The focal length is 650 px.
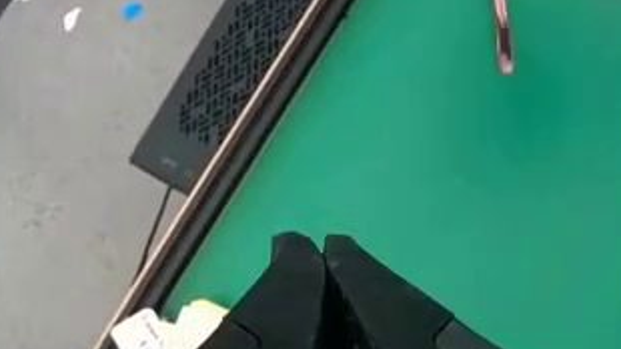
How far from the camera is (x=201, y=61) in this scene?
2.789 ft

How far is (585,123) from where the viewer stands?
0.469m

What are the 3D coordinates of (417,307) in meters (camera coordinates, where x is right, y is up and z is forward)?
(0.012, -0.016, 0.078)

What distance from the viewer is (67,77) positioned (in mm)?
1548

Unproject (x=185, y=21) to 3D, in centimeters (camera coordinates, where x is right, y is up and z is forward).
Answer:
(-30.1, 36.6, 152.3)

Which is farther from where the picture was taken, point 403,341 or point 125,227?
point 125,227

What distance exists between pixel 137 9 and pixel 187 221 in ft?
3.934

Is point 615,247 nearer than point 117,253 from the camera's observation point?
Yes

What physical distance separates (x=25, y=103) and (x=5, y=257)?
379 millimetres

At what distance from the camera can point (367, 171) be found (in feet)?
1.603

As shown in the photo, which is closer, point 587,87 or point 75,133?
point 587,87

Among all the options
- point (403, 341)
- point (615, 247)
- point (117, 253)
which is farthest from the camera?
point (117, 253)

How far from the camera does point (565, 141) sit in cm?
46.9

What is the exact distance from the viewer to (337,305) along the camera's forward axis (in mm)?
90

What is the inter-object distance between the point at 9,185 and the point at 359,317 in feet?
5.256

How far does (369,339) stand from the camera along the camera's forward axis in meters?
0.079

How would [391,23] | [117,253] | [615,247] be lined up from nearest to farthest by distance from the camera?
[615,247]
[391,23]
[117,253]

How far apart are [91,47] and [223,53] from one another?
2.756ft

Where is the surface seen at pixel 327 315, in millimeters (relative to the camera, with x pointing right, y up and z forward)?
(2, -18, 84)

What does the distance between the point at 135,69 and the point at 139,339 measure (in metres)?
1.150

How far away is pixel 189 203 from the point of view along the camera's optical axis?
0.493 metres

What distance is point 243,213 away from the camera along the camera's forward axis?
49.8 centimetres

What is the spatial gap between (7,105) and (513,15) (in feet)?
4.596
